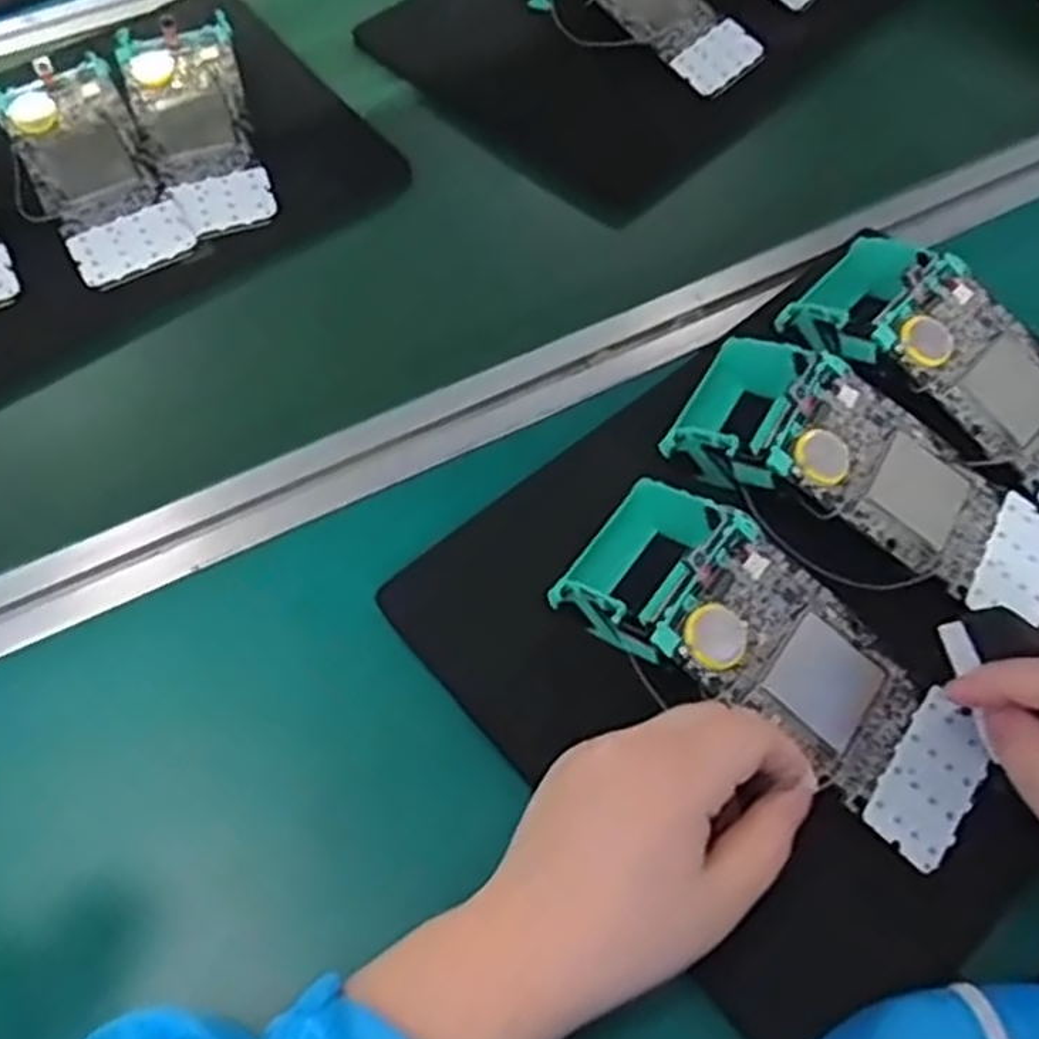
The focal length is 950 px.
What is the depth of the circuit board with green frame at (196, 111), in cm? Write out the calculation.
Endpoints: (166, 13), (223, 235)
Actual size ≈ 14.1 cm
Size in pixels = √((223 − 166)² + (235 − 13)²) = 229 px
Distance from the camera = focal length × actual size ÷ size in pixels = 950 × 14.1 ÷ 229 = 58.5 cm
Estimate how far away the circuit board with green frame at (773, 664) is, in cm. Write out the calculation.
Endpoints: (594, 535), (973, 806)
Actual size ≈ 18.7 cm
Size in pixels = √((973 − 594)² + (806 − 535)²) = 466 px
Distance from the camera = focal length × actual size ÷ size in pixels = 950 × 18.7 ÷ 466 = 38.1 cm
